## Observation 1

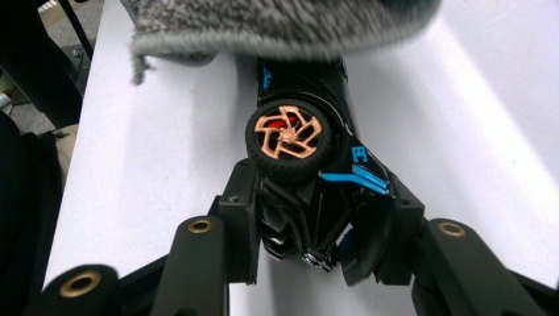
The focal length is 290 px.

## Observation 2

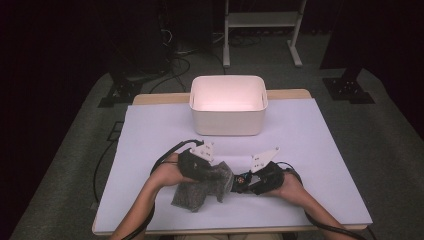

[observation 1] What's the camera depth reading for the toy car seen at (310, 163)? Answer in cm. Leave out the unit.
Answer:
7
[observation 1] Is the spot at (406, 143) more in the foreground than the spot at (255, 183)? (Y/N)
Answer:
N
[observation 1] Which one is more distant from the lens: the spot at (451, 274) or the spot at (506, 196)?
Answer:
spot at (506, 196)
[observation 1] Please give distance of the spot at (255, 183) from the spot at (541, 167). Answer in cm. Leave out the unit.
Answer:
14
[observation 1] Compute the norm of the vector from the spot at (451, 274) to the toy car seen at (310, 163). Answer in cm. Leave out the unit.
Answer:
4
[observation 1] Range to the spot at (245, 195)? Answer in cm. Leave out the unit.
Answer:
7
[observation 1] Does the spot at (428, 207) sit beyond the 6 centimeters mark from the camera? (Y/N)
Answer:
Y
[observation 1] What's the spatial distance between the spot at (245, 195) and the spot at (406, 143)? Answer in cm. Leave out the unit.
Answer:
10
